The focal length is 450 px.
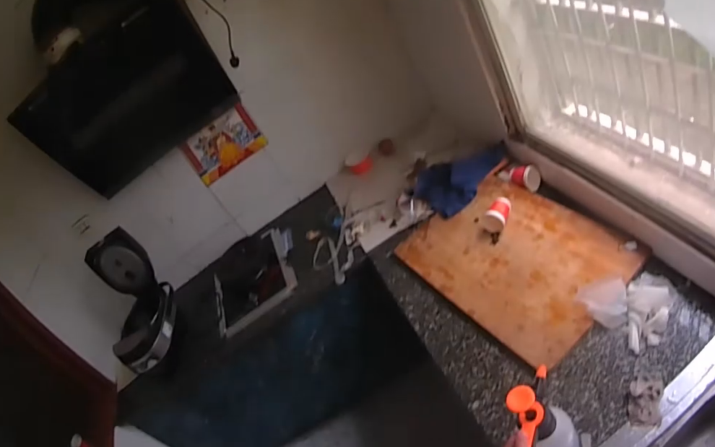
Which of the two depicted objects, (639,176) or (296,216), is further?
(296,216)

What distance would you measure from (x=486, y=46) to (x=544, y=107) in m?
0.34

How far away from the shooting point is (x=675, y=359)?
0.71 m

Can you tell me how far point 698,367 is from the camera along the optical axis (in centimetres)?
66.7

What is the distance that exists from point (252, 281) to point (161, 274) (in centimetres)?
50.3

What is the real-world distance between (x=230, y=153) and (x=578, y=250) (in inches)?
51.47

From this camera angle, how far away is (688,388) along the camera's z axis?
2.144 feet

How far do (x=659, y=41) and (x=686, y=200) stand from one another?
15.32 inches

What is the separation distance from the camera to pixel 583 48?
100.9cm

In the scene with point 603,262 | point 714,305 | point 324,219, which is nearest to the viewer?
point 714,305

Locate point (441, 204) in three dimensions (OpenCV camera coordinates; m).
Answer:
(0.265, -0.060, 1.392)

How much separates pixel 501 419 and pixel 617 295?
1.250ft

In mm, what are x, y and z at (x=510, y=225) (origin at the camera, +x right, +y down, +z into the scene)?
(427, 10, 1192)

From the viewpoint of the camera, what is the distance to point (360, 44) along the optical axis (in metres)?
1.69

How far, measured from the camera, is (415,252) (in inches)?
52.03

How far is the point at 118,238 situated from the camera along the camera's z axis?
159.0 centimetres

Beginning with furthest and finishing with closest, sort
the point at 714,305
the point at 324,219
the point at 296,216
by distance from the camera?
the point at 296,216
the point at 324,219
the point at 714,305

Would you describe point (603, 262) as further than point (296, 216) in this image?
No

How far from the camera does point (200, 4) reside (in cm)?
134.4

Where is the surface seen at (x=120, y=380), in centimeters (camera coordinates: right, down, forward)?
(-102.8, 66.7, 159.8)

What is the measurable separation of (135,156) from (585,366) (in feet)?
5.57

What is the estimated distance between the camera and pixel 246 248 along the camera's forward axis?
182.2 centimetres

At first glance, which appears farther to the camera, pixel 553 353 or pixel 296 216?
pixel 296 216
